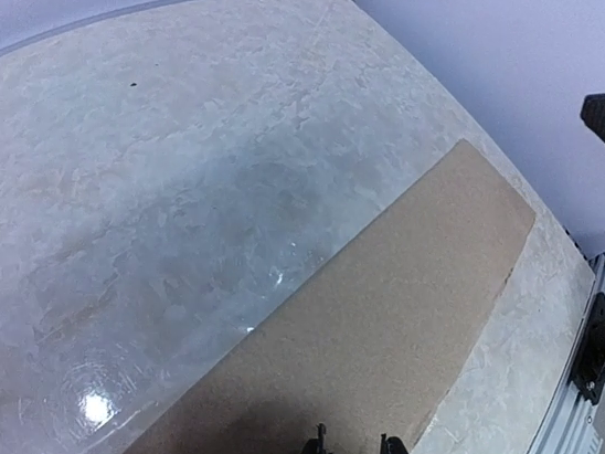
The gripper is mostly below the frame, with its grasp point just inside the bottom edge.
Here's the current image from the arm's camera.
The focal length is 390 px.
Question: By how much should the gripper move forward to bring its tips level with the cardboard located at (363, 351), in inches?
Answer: 1.4

